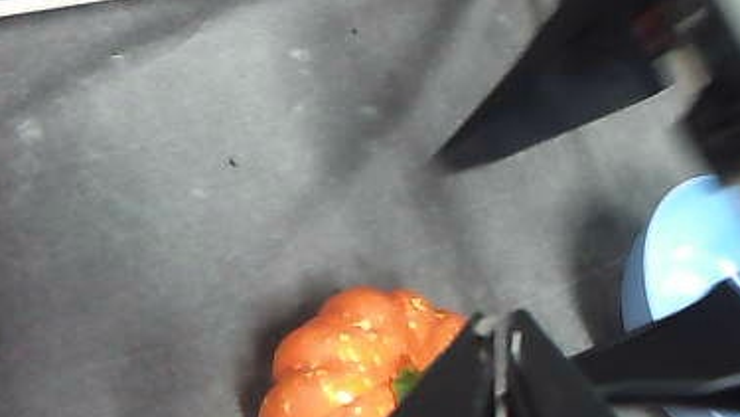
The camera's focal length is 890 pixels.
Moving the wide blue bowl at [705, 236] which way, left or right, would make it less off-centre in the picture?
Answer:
Left.
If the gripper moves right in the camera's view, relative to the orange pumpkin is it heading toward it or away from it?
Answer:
Away from it.
